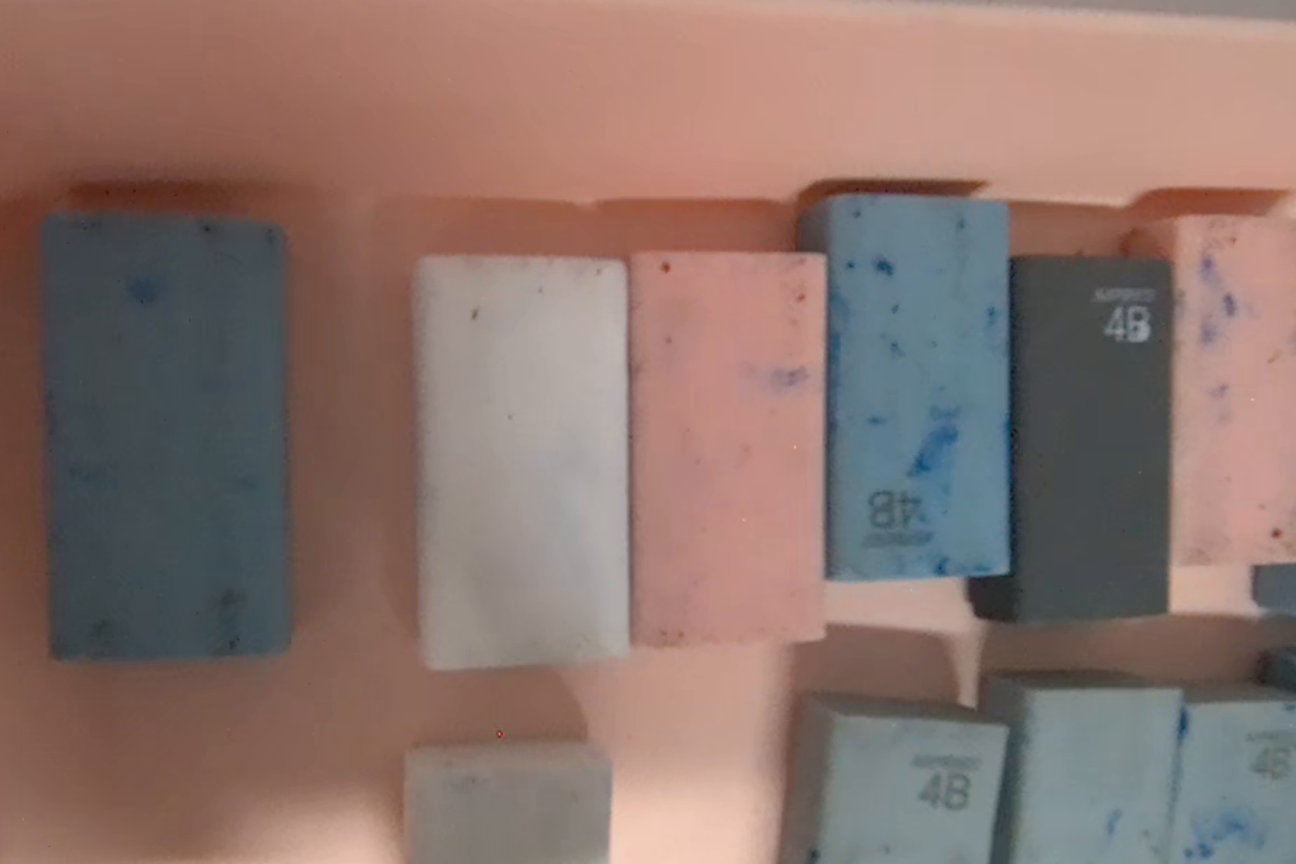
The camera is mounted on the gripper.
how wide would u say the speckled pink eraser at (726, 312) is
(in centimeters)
Roughly 2.4 cm.

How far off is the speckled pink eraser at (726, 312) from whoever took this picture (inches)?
Roughly 4.4 in.

